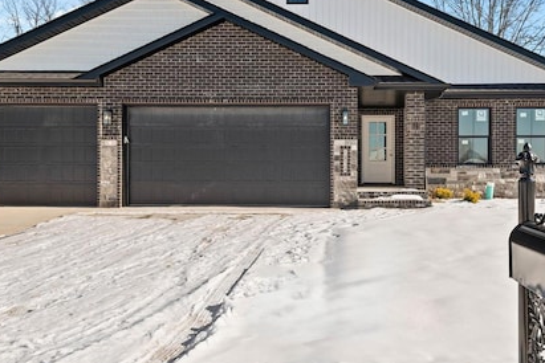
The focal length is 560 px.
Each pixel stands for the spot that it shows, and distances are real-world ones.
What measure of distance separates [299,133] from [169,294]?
9170mm

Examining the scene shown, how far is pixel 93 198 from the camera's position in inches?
580

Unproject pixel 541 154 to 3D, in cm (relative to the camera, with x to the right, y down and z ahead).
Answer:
(833, -83, 1747)

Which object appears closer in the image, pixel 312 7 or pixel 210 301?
pixel 210 301

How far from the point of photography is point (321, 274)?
650 cm

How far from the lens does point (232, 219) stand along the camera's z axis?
1199cm

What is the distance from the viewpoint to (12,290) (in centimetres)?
633

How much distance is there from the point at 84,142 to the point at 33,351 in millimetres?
11180

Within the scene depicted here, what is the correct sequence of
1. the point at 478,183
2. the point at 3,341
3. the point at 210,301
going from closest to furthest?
1. the point at 3,341
2. the point at 210,301
3. the point at 478,183

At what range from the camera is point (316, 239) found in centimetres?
878

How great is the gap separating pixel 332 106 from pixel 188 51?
3.97m

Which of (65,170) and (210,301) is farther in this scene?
(65,170)

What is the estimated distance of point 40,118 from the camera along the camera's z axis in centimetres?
1490

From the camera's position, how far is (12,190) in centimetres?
1493

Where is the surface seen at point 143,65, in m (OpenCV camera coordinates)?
(-3.36, -3.02, 14.53)

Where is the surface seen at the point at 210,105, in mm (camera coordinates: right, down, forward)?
(-1634, -1990, 14574)

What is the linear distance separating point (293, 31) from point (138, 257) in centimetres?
983

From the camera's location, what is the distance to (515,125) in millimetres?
17543

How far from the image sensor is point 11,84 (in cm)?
1461

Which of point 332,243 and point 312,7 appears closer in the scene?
point 332,243

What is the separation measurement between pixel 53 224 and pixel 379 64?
9.43m

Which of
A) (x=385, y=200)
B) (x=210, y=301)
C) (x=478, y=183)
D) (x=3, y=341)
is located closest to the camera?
(x=3, y=341)

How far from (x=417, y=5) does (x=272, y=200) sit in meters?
8.78
